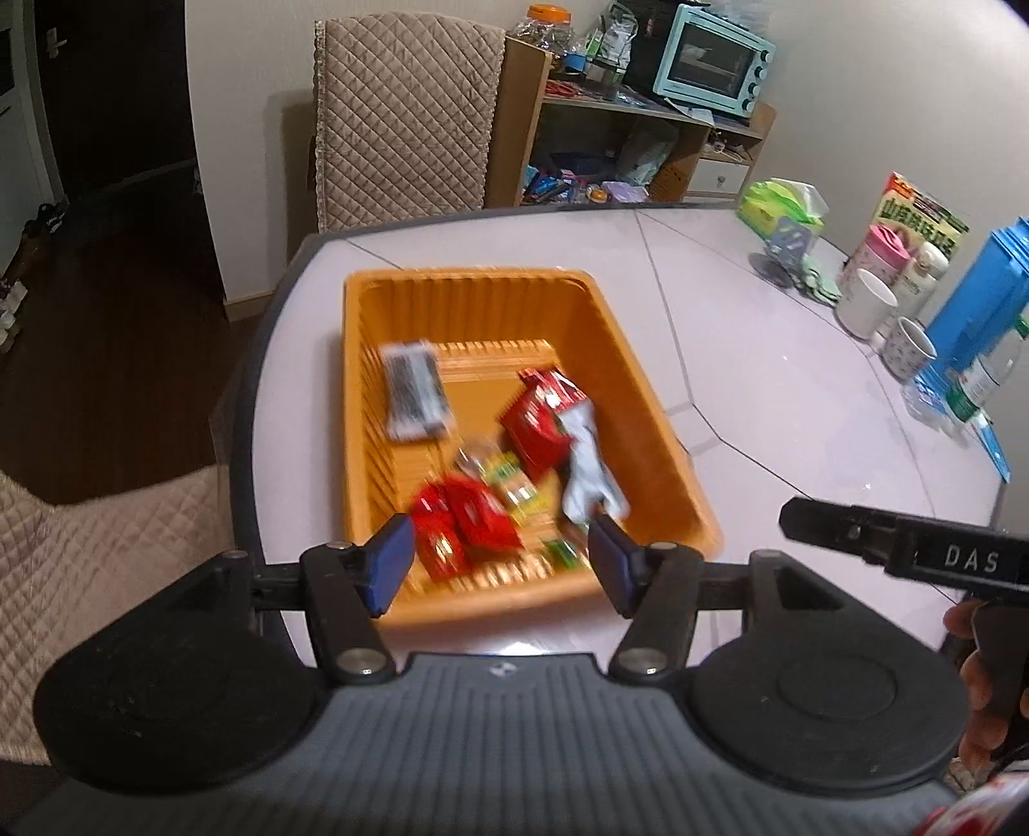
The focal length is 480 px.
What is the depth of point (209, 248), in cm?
159.9
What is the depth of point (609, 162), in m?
1.393
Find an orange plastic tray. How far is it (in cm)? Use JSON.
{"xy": [491, 323], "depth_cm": 42.4}
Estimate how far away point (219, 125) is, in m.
0.932
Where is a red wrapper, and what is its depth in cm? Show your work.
Pixel: (483, 523)
Opposite edges: (459, 475), (496, 550)
Apparent size = √((496 − 459)² + (550 − 475)²) = 84 px
Real size ≈ 5.5 cm
Depth = focal length × real size ÷ apparent size = 480 × 5.5 ÷ 84 = 31.4 cm
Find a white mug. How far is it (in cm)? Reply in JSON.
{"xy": [866, 303], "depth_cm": 55.7}
